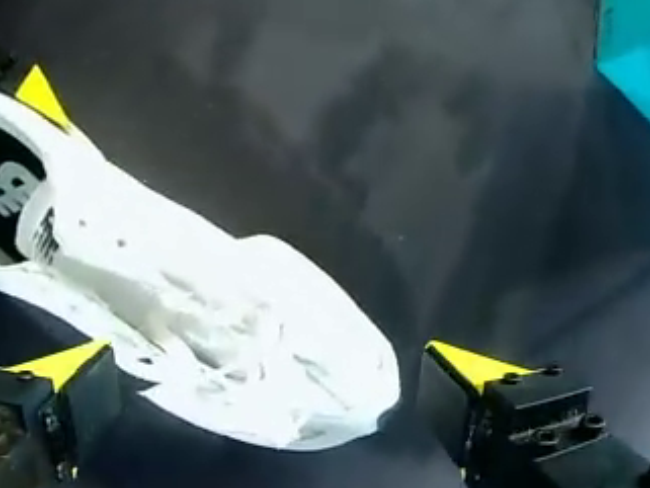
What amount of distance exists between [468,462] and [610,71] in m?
0.361

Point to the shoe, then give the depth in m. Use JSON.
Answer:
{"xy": [9, 193], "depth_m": 0.173}

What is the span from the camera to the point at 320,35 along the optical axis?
9.87 inches

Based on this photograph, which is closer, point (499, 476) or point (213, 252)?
point (499, 476)

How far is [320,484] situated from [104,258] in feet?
0.727

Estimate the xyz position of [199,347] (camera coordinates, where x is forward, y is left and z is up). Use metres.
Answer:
(0.157, 0.048, -0.041)

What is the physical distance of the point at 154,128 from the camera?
0.232 meters

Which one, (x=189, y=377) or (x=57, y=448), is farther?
(x=189, y=377)

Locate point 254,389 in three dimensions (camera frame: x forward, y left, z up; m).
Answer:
(0.169, 0.028, -0.061)

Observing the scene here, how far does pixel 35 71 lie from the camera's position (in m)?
0.171

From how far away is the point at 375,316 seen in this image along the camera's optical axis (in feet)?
0.868

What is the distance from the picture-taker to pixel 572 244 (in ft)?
0.978

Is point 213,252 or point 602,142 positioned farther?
point 602,142

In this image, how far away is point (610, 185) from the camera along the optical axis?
30.7 centimetres

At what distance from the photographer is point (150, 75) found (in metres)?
0.230

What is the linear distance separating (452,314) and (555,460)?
0.725 feet

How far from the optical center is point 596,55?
0.302m

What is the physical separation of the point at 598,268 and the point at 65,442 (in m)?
0.369
